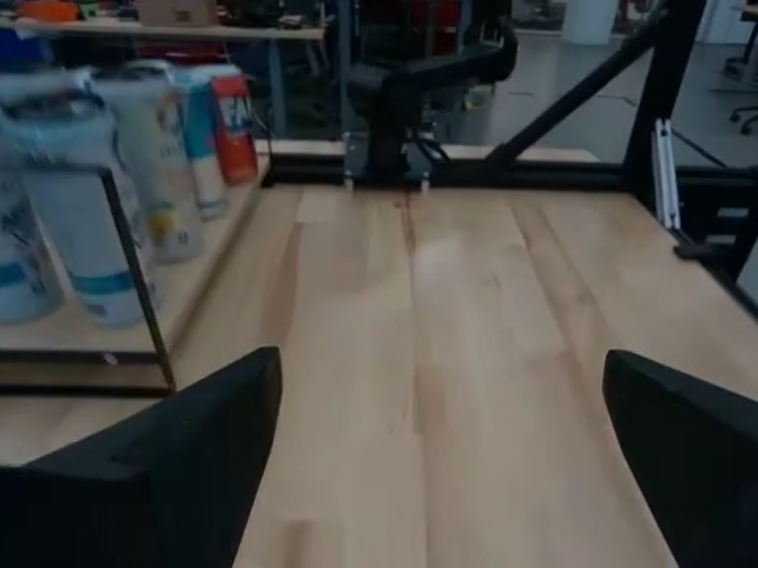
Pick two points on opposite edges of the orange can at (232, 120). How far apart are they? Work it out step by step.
Physical span ≈ 12.0 cm
Edge pixels: (227, 76), (241, 184)
Span in the image = sqrt((241 - 227)^2 + (184 - 76)^2) = 109 px
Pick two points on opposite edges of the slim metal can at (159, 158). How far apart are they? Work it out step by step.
Physical span ≈ 15.6 cm
Edge pixels: (126, 70), (196, 255)
Span in the image = sqrt((196 - 126)^2 + (255 - 70)^2) = 198 px
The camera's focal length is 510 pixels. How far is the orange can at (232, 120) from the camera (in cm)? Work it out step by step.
Distance from the camera = focal length * physical span / span in the image = 510 * 12.0 / 109 = 56.1 cm
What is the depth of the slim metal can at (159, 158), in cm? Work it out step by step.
Distance from the camera = focal length * physical span / span in the image = 510 * 15.6 / 198 = 40.2 cm
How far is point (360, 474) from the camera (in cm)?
33.5
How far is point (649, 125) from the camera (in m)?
0.70
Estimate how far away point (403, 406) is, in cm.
38.6
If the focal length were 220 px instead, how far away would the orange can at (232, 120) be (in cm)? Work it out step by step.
Distance from the camera = focal length * physical span / span in the image = 220 * 12.0 / 109 = 24.2 cm
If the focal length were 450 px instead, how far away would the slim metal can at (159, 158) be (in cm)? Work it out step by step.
Distance from the camera = focal length * physical span / span in the image = 450 * 15.6 / 198 = 35.5 cm
